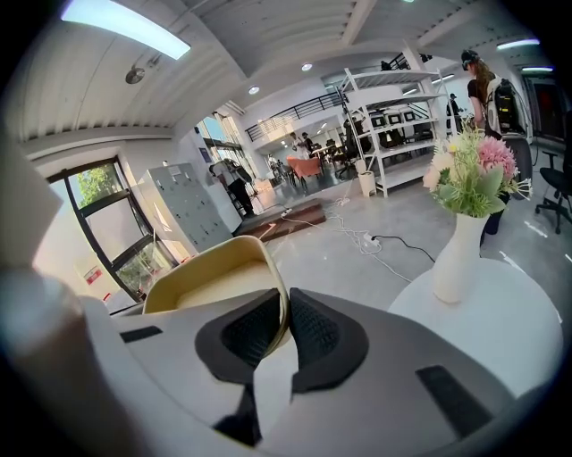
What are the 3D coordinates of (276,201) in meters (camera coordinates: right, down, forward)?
(-0.321, -0.617, 3.192)

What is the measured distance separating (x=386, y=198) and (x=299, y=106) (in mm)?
5297

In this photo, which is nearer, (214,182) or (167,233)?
(167,233)

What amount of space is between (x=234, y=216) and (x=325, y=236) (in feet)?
6.421

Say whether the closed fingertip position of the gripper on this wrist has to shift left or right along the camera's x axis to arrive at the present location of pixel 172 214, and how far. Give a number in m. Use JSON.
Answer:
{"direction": "left", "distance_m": 1.531}

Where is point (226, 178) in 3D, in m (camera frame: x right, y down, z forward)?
(-1.477, -1.119, 2.877)

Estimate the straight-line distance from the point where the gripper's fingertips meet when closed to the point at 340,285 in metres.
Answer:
1.092

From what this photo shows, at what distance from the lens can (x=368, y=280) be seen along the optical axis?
93.2 centimetres

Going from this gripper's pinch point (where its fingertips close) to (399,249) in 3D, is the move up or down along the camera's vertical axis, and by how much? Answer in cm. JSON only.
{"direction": "down", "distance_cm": 15.0}

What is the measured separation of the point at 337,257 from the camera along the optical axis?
1293 millimetres

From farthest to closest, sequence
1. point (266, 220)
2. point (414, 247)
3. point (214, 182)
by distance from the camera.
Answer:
point (214, 182) > point (266, 220) > point (414, 247)

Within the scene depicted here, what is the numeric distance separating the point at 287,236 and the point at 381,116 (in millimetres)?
2309

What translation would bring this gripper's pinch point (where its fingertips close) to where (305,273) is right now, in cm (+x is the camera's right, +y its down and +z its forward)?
(15.8, 41.2, 118.8)

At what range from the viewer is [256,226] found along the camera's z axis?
2.492 metres

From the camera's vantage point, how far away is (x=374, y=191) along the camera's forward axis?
2038 mm

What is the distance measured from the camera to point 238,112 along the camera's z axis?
4.704 m

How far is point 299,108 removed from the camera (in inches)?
174.65

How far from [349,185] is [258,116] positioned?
17.336 feet

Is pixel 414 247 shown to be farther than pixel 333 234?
No

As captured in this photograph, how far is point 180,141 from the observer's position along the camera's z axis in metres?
2.186

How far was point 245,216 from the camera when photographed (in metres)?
3.202

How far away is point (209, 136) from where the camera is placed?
381.6cm

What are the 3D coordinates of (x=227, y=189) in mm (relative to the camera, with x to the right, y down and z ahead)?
(-1478, -882, 2964)

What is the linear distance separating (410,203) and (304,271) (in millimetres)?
1639

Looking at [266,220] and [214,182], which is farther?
[214,182]

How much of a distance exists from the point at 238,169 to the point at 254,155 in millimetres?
2890

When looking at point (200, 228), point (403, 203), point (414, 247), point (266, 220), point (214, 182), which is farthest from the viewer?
point (214, 182)
